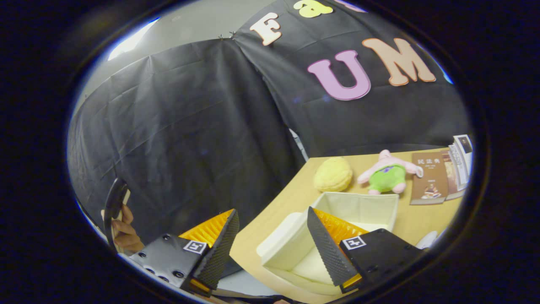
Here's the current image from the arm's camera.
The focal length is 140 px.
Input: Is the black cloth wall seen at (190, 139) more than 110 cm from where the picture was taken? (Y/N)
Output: N
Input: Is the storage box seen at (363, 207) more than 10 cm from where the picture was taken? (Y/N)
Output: Y
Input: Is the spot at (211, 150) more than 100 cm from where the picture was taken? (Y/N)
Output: N
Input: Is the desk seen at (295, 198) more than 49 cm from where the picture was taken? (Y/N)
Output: Y
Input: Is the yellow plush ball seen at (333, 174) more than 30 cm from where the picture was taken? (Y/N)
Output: Y
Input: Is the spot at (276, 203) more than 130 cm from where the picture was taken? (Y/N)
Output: N
